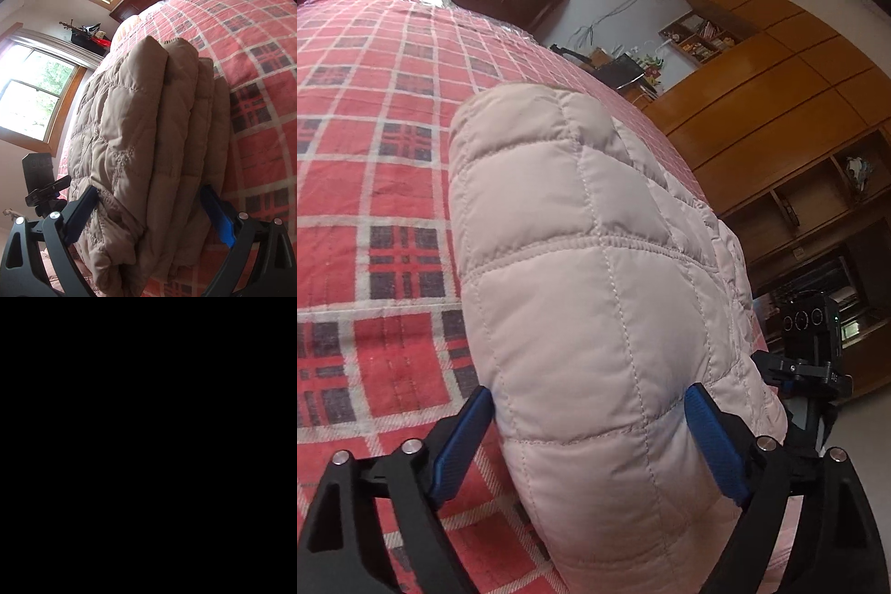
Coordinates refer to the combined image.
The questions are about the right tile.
Query: Which of the two, the point at [562, 106] or the folded jacket at [589, 274], is further from the camera?
Result: point at [562, 106]
Query: What's the range from the camera to the point at [369, 310]? Answer in metres.
Result: 0.098
Query: How far back from the lens is the point at [505, 412]? Answer in metres.
Result: 0.095
Query: Relative to the camera, is the point at [364, 276] farther off than the point at [450, 436]?
Result: yes
Query: What distance is the point at [372, 335] from the camera at? Answer in metres.
Result: 0.096
Query: Tell me the distance from the viewpoint to the point at [675, 532]. Answer in metres.
Result: 0.093
Query: I'd like to know the distance between the point at [675, 532] and the folded jacket at [589, 274]. Answer in metres.
Result: 0.124
